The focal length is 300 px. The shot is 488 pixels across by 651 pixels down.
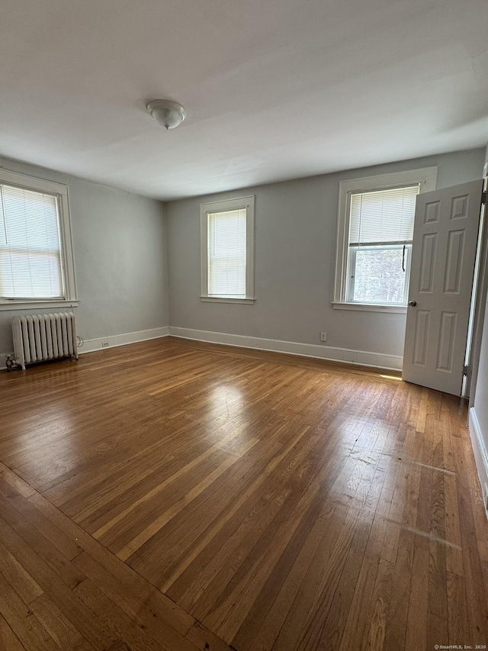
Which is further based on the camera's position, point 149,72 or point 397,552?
point 149,72

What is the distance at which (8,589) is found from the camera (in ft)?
3.73

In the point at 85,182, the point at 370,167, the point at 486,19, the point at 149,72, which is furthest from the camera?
the point at 85,182

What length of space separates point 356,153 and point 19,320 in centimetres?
465

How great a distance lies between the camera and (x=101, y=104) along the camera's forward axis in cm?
248

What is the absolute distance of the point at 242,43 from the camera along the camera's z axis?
1.84 meters

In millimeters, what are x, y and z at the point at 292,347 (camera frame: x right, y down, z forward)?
(781, 357, 4820)

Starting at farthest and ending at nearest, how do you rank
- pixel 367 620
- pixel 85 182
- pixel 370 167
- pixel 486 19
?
pixel 85 182 → pixel 370 167 → pixel 486 19 → pixel 367 620

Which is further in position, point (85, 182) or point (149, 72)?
point (85, 182)

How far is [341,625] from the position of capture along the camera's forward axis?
1033 millimetres

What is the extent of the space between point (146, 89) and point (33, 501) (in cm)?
286

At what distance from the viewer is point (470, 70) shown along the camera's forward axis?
2.06m

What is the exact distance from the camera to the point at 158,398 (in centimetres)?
300

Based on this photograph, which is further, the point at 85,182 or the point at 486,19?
the point at 85,182

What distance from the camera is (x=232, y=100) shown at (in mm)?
2438

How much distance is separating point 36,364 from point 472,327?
533cm

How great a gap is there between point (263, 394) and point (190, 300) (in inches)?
132

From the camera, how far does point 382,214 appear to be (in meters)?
3.91

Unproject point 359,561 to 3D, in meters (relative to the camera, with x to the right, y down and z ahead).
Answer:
(0.49, 1.00, 1.27)

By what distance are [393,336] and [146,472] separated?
11.3 ft

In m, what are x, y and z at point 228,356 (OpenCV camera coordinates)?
(-0.24, 0.49, 4.66)

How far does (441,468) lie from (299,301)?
10.1 ft

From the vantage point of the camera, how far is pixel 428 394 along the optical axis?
3.15 metres
